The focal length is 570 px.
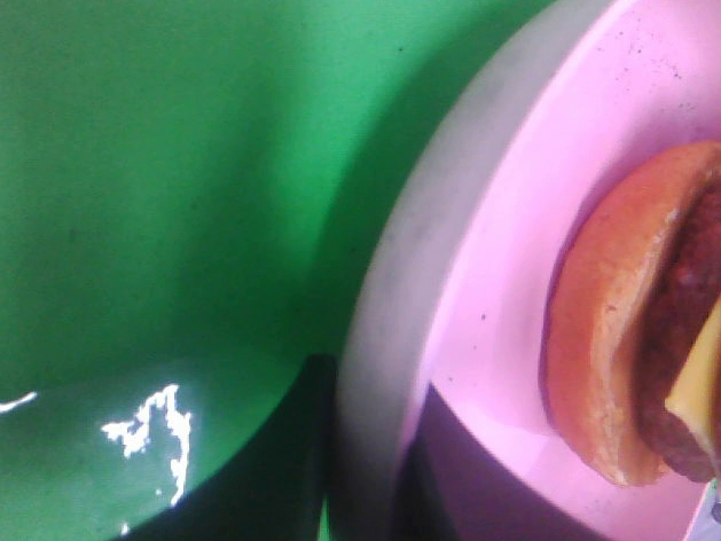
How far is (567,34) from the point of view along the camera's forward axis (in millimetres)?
84

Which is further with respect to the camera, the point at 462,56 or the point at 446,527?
the point at 462,56

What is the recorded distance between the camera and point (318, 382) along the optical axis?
10.2 cm

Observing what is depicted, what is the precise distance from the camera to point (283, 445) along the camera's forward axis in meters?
0.082

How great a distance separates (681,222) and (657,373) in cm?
3.4

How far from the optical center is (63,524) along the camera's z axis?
4.44 inches

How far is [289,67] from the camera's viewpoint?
115mm

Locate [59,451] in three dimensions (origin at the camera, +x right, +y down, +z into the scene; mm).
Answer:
(-56, 33, 109)

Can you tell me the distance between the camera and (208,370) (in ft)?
0.398

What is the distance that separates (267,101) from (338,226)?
0.106 ft

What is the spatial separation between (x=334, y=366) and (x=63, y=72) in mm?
69

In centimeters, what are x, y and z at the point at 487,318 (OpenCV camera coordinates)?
(3.0, 1.1, 13.5)

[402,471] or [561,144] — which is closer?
[402,471]

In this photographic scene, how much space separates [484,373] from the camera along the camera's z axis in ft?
0.455

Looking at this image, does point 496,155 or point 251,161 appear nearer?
point 496,155

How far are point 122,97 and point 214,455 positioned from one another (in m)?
0.077

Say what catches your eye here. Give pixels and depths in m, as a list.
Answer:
- pink speckled plate (495, 258): 0.131 m
- burger (643, 327): 0.132 m

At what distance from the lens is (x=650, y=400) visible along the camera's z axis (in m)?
0.133
